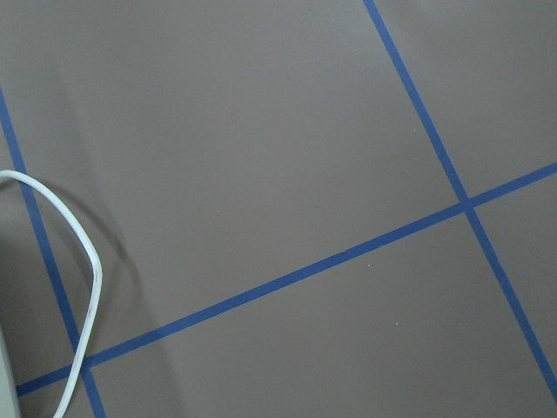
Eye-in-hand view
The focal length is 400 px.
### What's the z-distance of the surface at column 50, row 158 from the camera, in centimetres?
40.7 cm

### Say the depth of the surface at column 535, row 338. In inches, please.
15.2 in

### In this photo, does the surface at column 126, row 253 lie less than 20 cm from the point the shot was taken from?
No

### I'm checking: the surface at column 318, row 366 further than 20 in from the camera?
No

